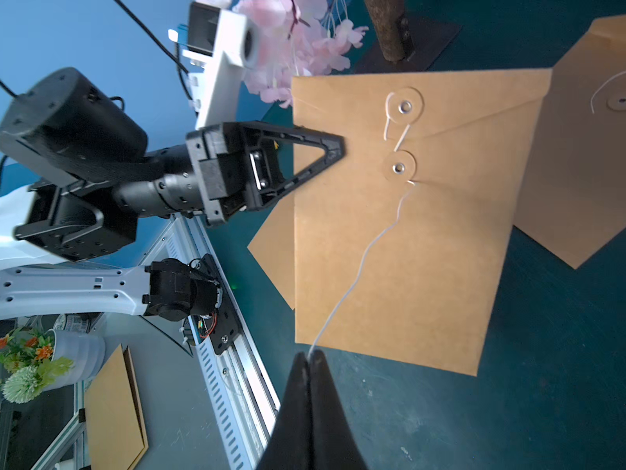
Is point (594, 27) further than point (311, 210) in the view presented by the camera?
Yes

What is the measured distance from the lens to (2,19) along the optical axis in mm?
371

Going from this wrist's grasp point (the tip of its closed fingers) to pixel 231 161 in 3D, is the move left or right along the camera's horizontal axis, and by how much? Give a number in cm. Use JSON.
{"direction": "left", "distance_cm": 5.5}

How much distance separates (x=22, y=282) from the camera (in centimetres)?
30.9

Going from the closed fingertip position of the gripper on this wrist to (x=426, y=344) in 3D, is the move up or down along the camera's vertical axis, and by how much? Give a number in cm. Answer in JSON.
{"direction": "down", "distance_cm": 4.4}

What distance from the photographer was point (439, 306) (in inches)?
8.92

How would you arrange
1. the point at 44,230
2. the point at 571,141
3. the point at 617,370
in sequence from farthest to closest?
the point at 571,141 > the point at 617,370 > the point at 44,230

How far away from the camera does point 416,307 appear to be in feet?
0.76

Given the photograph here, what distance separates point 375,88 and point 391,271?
5.23 inches

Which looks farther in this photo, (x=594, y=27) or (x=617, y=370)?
(x=594, y=27)

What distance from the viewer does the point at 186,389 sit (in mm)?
530

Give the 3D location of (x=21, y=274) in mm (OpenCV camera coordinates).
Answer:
(-352, 44, 309)

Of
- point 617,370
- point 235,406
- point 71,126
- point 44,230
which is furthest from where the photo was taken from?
point 235,406

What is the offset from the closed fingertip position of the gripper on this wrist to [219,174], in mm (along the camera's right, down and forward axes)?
(-60, -84, 75)

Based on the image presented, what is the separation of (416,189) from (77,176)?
0.27 meters

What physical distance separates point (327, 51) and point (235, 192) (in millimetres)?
222

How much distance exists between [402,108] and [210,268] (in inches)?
20.30

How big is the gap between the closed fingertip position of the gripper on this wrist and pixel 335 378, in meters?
0.33

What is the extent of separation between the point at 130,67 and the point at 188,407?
630 mm

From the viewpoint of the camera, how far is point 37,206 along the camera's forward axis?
0.730 feet

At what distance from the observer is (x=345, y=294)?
241mm

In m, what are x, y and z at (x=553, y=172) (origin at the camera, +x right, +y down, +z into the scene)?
(0.290, -0.070, 0.324)

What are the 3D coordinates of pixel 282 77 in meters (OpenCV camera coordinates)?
(-0.028, -0.136, 0.234)

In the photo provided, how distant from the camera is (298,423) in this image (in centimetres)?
6.7

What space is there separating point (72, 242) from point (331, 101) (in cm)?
25.3

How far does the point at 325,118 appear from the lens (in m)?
0.20

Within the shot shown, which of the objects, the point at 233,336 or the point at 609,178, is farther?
the point at 233,336
